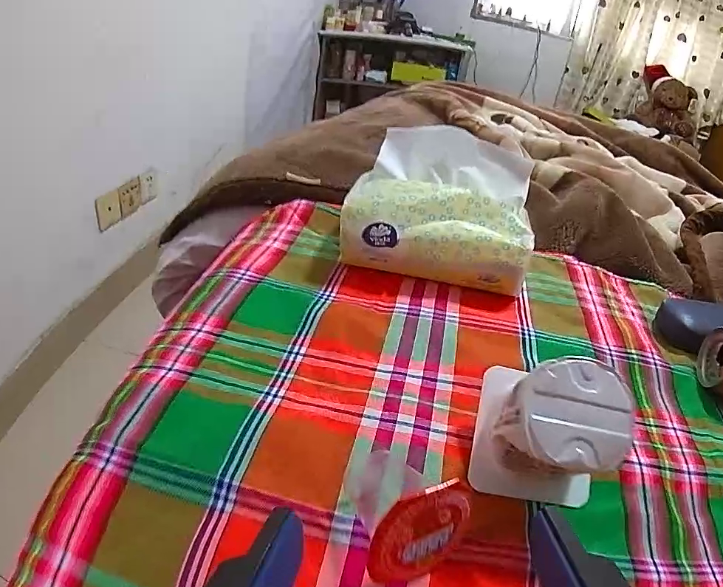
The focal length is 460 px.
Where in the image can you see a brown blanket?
(574, 173)

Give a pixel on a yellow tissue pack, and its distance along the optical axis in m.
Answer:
(436, 225), 0.312 m

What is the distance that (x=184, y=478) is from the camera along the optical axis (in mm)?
173

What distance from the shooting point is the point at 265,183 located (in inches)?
18.67

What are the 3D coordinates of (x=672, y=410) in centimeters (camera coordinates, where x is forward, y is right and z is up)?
(23.4, 19.8, -6.6)

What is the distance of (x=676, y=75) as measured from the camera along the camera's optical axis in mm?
1873

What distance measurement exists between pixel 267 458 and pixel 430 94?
1054 mm

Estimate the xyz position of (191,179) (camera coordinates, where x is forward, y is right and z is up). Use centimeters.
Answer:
(137.4, -54.6, 38.8)

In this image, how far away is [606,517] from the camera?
0.169 metres

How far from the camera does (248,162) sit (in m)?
0.518

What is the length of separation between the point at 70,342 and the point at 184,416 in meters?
1.001

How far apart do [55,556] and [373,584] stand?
0.135 metres

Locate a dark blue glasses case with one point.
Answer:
(705, 323)

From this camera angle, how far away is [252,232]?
0.375 meters

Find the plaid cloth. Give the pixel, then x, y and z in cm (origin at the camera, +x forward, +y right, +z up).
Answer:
[249,410], at (21.0, -5.5, -5.4)

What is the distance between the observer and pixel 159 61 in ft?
3.480

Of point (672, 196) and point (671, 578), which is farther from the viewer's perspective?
point (672, 196)

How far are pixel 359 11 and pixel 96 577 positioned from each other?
2.440 meters

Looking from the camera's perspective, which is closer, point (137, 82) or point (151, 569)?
point (151, 569)

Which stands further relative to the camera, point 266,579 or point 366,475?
point 366,475

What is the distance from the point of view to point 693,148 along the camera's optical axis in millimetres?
1926
